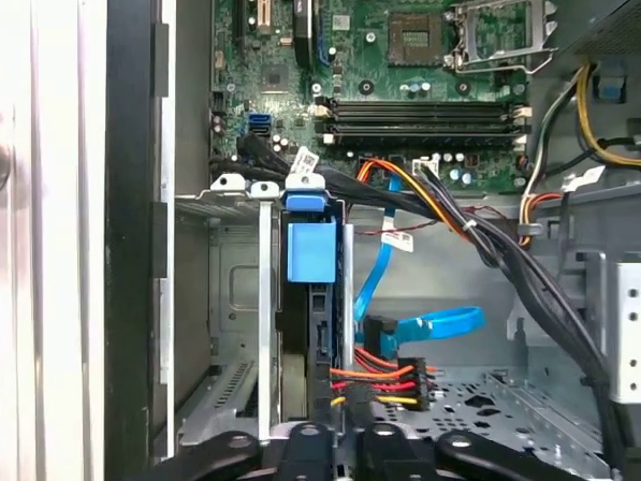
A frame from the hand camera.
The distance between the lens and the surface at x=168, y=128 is eighteen centimetres.
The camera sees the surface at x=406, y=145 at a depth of thirty-two centimetres.
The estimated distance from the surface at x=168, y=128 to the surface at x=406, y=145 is nineteen centimetres.
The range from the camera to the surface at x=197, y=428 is twenty centimetres.
